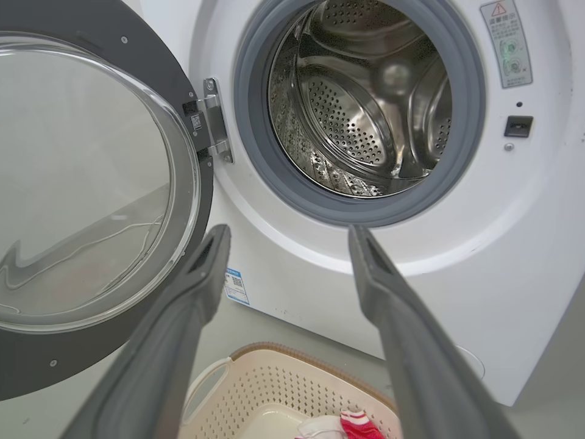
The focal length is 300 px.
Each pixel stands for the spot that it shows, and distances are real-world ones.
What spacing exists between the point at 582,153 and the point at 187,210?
50.2 cm

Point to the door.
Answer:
[17, 372]

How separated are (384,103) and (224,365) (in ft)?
2.174

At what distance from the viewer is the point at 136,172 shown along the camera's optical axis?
1.392ft

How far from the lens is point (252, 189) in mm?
556

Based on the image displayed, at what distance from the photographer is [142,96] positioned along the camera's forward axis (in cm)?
40.3

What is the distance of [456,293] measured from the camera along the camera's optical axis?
433 millimetres

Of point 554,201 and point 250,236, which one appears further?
point 250,236

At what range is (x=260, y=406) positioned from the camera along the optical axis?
0.557m

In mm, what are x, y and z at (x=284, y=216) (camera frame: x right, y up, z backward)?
(-15, 6, -550)

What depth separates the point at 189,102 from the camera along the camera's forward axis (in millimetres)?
454

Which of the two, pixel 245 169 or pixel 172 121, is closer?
pixel 172 121

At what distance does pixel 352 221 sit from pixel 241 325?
43.8cm

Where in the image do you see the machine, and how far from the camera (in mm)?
(505,274), 384 mm

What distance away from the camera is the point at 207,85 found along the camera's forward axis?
47.9 cm

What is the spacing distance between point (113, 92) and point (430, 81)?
629 millimetres

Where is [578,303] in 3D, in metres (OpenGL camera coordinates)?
(0.659, -0.195, -0.684)

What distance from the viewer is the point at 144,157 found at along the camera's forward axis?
0.430 metres
